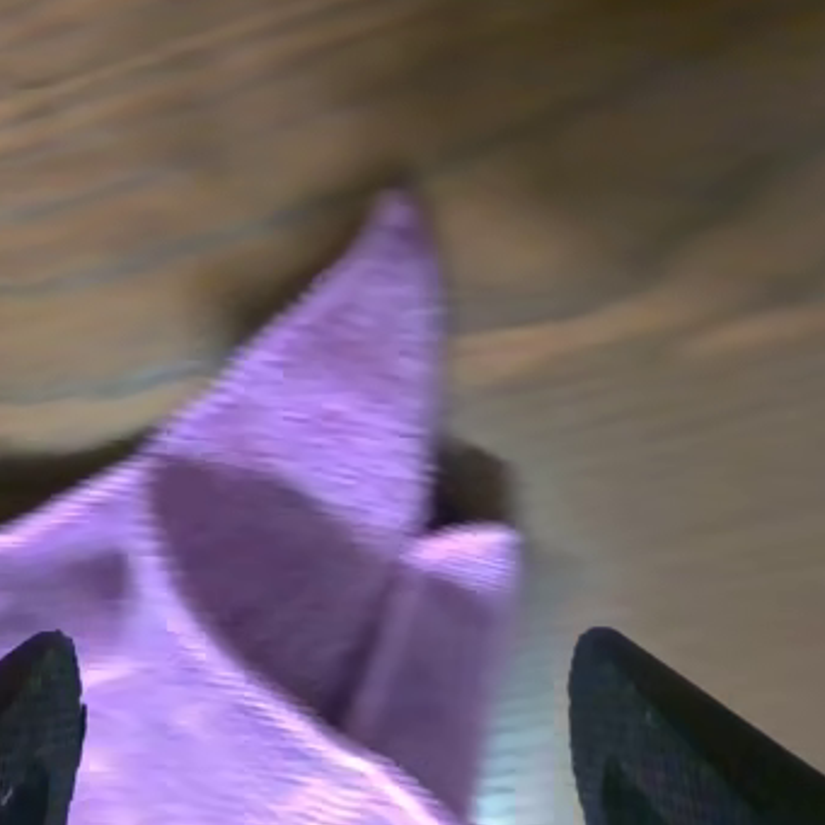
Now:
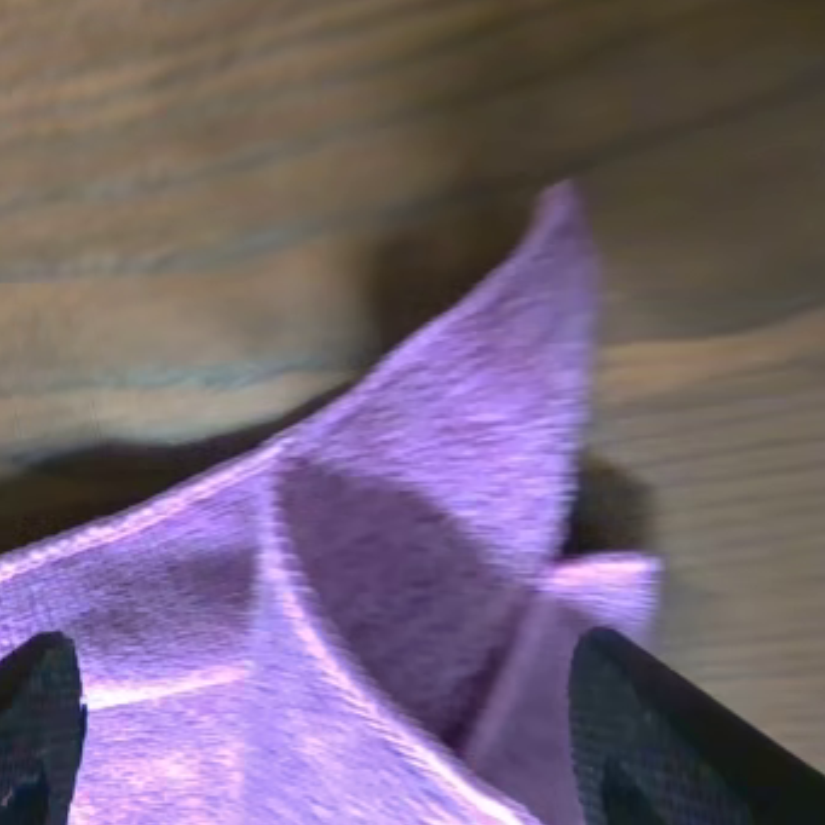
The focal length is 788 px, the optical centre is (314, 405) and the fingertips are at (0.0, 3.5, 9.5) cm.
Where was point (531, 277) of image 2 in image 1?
[372, 277]
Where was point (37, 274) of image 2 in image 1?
out of view
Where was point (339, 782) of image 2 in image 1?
[212, 749]
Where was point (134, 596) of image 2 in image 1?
[27, 597]
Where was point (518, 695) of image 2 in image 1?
[396, 666]
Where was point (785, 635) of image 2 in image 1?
[639, 593]
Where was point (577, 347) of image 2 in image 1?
[418, 339]
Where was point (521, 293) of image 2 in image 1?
[364, 293]
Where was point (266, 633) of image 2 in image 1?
[148, 623]
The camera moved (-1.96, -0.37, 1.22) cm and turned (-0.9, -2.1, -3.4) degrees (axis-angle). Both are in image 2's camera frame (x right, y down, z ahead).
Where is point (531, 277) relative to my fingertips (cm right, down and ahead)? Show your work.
Same point in image 1: (372, 277)
Lens distortion: small
Without the rotation = (372, 277) rotated by (0.9, 2.1, 3.4) degrees = (409, 268)
Parallax in x = 409 − 531 = -122 px
Pixels from centre = 409 − 314 = 95 px
Depth = (focal length × move right − pixels from centre × move ahead) ÷ parallax = (788 × (-1.96) − 95 × 1.22) ÷ (-122) = (-1544.48 − 115.9) ÷ (-122) = -1660.38 ÷ (-122) = 13.6 cm
Right of the camera = (x − centre x) × depth ÷ focal length = (531 − 314) × 13.6 ÷ 788 = 3.7 cm
Down from the camera = (y − centre y) × depth ÷ focal length = (277 − 405) × 13.6 ÷ 788 = -2.2 cm
From the fingertips = (right, down, depth) − fingertips = (3.7, -2.2, 13.6) − (0.0, 3.5, 9.5) = (3.7, -5.7, 4.1) cm
Between the fingers? no
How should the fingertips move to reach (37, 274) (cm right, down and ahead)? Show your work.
Same point in image 1: out of view, so can't triangulate
Depth ≈ 16.8 cm
Right of the camera = (x − centre x) × depth ÷ focal length = (37 − 314) × 16.8 ÷ 788 = -5.9 cm
Down from the camera = (y − centre y) × depth ÷ focal length = (274 − 405) × 16.8 ÷ 788 = -2.8 cm
From the fingertips = (right, down, depth) − fingertips = (-5.9, -2.8, 16.8) − (0.0, 3.5, 9.5) = (-5.9, -6.3, 7.3) cm
Between the fingers? no
